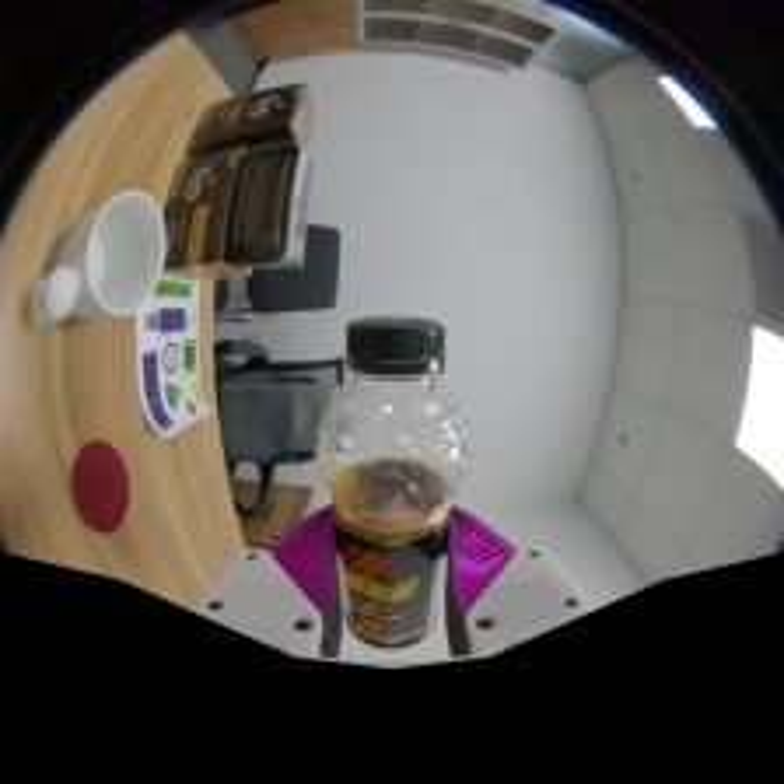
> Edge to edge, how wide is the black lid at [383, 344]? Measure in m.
0.017 m
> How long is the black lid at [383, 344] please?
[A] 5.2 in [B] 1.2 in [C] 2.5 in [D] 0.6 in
B
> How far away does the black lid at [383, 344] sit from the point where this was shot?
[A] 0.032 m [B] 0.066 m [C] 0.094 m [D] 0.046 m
C
